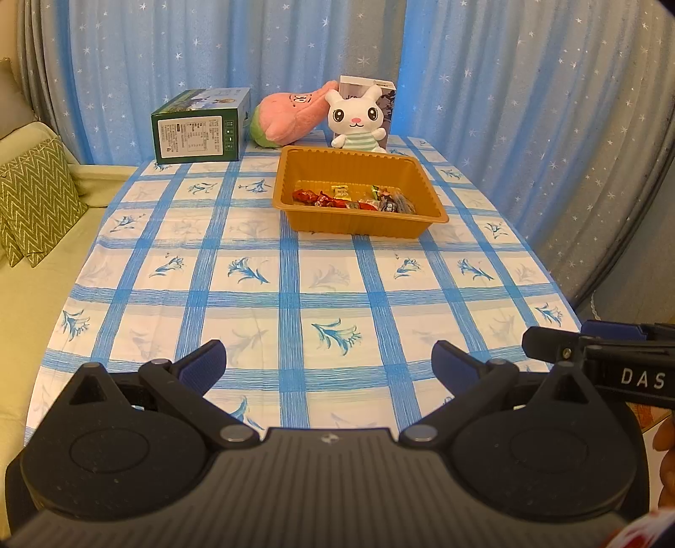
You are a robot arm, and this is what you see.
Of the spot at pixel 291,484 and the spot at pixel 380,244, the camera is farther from the spot at pixel 380,244.
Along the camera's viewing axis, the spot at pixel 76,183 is 1003 millimeters out.
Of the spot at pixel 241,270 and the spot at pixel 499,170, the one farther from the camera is the spot at pixel 499,170.
